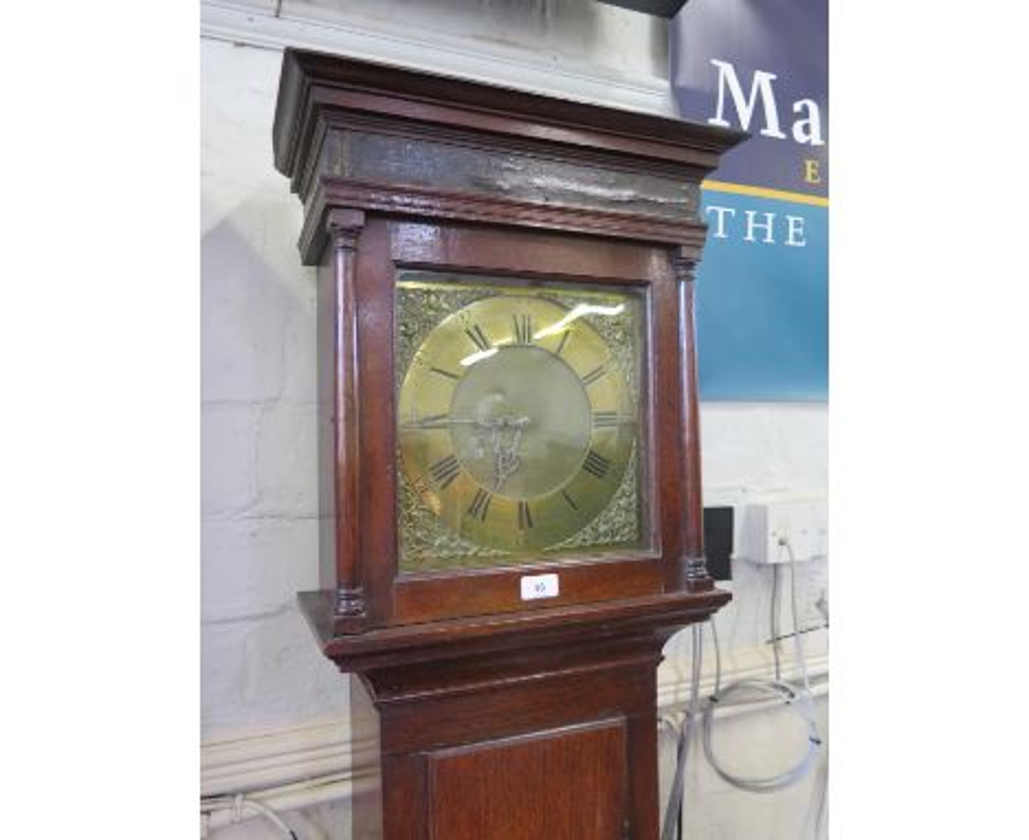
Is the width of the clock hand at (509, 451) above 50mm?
no
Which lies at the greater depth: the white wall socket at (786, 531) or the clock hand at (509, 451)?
white wall socket
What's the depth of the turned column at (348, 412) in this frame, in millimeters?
767
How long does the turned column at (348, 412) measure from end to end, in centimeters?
36.2
